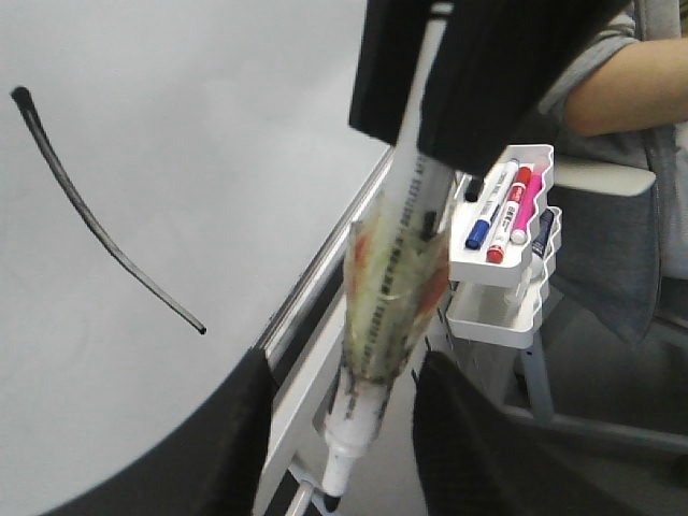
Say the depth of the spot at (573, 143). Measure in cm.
Its depth is about 65.7cm.
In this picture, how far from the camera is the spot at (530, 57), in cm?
Its depth is about 10.1cm.
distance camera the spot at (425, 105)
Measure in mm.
Close to 109mm.
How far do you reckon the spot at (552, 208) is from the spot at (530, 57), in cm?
roughly 54.9cm
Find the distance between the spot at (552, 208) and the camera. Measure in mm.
Close to 611mm.
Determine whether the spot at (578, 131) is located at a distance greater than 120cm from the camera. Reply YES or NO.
NO
